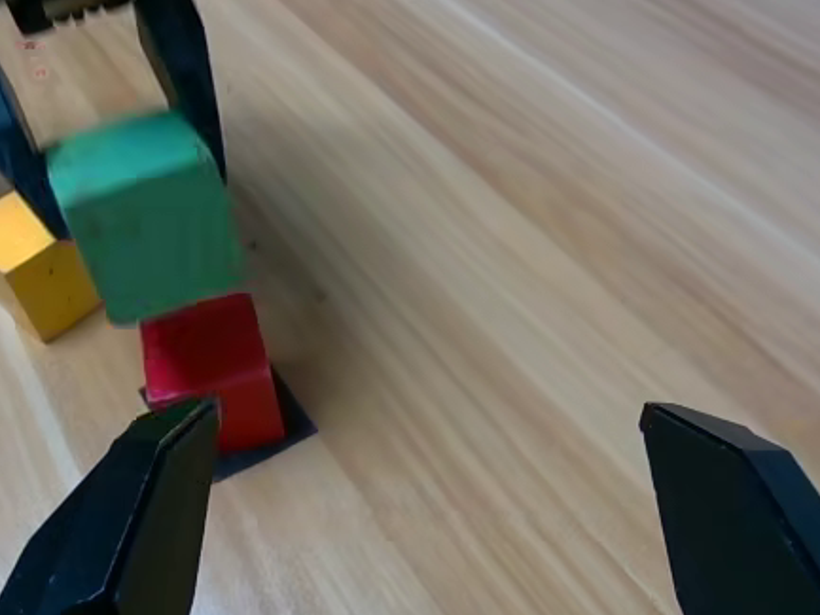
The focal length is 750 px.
**Suppose the yellow block located at x=35, y=275 and the red block located at x=203, y=351 switched positions. On which side of the yellow block located at x=35, y=275 would the red block located at x=203, y=351 then be, left or right?**
left

**Which way must the camera pan, left or right, for the green block located at x=141, y=195 to leave the frame without ever passing the middle?**
right

**To make 'the green block located at x=141, y=195 is ___ the camera than the yellow block located at x=35, y=275' false, which would you put in the blank, farther from or closer to?**
farther from

**Put a dot at the midpoint of the red block located at x=203, y=351 and the yellow block located at x=35, y=275: is the red block located at x=203, y=351 to the dot's right or left?**
right

**Imagine arms parked at each side of the frame. Which arm, left or right, would need to stretch more to reach the green block located at x=141, y=195?**
right

